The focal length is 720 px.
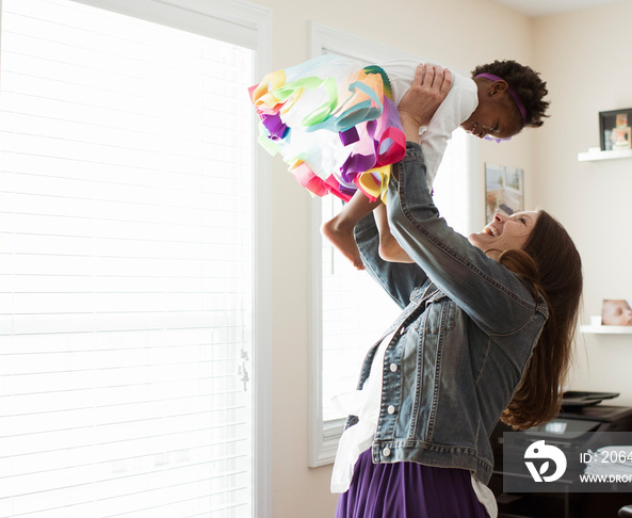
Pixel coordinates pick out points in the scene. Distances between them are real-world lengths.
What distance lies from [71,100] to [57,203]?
30cm

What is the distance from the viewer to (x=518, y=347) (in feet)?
4.48

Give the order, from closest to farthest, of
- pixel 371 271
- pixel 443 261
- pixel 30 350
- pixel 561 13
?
pixel 443 261 → pixel 371 271 → pixel 30 350 → pixel 561 13

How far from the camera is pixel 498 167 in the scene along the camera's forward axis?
378cm

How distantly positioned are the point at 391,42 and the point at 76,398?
78.0 inches

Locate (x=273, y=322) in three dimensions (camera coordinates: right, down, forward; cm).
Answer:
(-15, 23, 260)

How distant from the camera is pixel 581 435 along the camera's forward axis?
118 inches

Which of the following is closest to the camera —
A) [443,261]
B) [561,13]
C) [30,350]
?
[443,261]

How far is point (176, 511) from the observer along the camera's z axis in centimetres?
232

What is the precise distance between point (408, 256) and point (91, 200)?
3.66 ft

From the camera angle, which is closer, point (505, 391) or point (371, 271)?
point (505, 391)

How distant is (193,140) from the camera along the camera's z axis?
2392mm

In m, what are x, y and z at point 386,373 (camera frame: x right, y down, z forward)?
(0.14, 0.22, 1.39)

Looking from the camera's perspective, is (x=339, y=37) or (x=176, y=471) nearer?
(x=176, y=471)

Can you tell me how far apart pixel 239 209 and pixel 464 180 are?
1.51m

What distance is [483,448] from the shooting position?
137 cm

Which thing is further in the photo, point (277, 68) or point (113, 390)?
point (277, 68)

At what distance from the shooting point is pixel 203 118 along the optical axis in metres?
2.42

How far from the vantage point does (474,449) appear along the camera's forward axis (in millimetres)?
1341

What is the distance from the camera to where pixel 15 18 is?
1.97 metres

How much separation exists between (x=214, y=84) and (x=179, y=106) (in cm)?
17

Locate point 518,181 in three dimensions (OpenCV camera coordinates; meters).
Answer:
(1.11, -0.42, 3.93)

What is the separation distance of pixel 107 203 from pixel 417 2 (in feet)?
6.05
